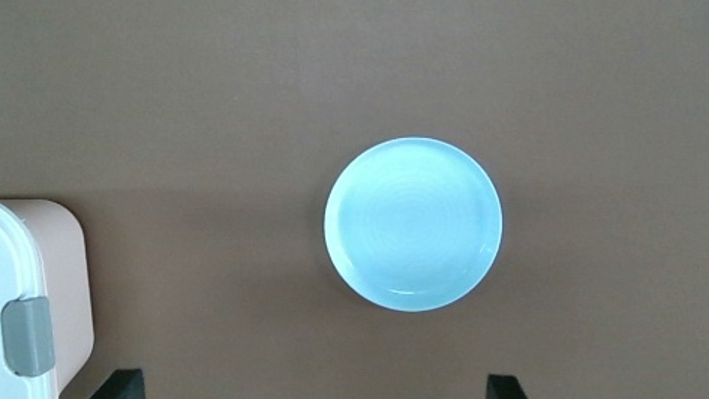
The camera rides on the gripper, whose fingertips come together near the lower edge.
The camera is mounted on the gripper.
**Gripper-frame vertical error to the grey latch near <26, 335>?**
106 millimetres down

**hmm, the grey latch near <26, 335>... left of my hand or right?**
left

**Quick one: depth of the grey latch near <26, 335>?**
473 millimetres

